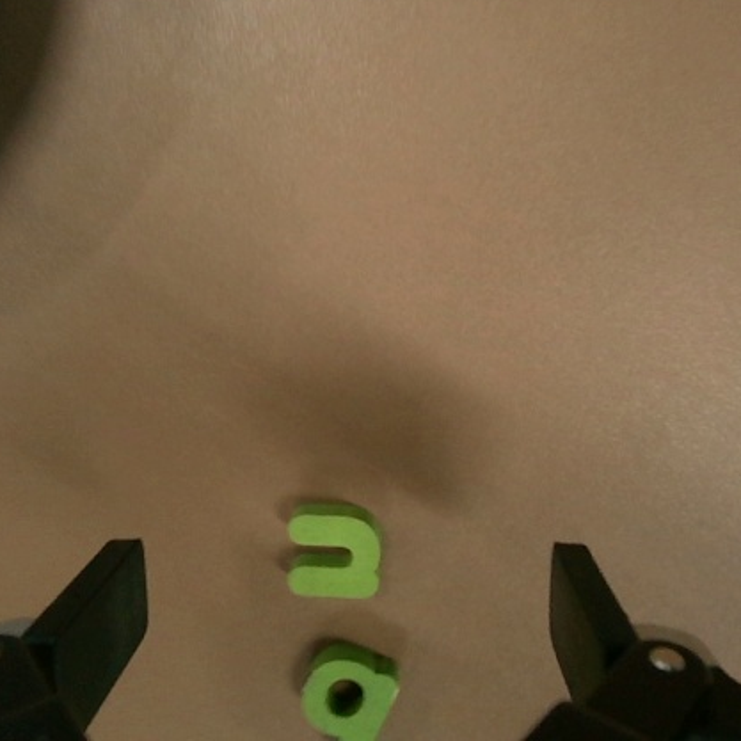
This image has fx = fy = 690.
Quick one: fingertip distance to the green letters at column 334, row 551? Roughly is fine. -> It's 1 inch.
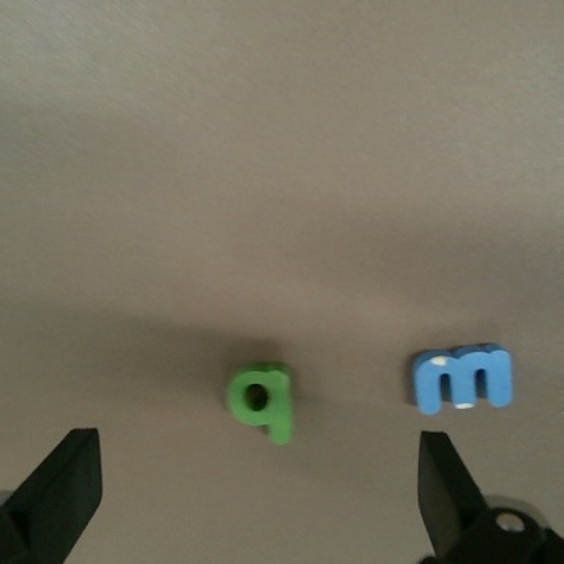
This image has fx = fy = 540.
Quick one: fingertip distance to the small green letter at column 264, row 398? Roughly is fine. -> It's 2 inches.
